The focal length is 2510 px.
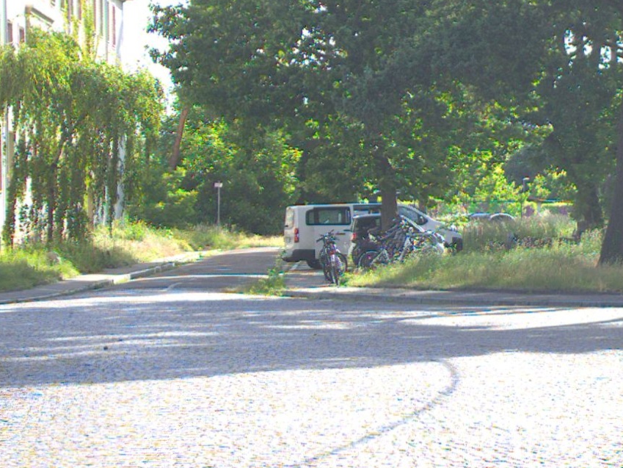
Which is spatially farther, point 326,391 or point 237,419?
point 326,391

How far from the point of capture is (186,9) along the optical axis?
63.0 meters

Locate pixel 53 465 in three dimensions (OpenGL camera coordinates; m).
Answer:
(-1.57, -1.39, -15.30)

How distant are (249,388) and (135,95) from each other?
5269 centimetres

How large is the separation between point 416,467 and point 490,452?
3.44 ft

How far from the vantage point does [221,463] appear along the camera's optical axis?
15.0 metres

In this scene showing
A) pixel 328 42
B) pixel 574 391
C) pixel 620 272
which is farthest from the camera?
pixel 328 42

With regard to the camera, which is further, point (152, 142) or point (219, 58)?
point (152, 142)

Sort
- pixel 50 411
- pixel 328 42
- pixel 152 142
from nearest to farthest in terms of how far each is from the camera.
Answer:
pixel 50 411 → pixel 328 42 → pixel 152 142

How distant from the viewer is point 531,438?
55.2ft

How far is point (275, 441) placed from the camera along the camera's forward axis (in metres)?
16.2

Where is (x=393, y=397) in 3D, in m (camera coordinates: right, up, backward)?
(0.66, -1.30, -20.15)

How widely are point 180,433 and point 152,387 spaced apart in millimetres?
4494

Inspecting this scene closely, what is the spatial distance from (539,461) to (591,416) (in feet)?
11.2

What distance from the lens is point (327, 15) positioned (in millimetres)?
60767

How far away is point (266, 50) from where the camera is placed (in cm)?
6310

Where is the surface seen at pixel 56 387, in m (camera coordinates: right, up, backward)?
(-2.24, -1.34, -22.11)

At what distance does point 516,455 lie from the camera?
51.5ft

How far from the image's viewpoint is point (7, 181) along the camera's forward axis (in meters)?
75.3

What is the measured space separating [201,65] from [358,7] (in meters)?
4.32

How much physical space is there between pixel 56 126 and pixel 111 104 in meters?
3.05

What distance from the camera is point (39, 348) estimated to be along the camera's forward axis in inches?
1105

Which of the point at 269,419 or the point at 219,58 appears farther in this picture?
the point at 219,58
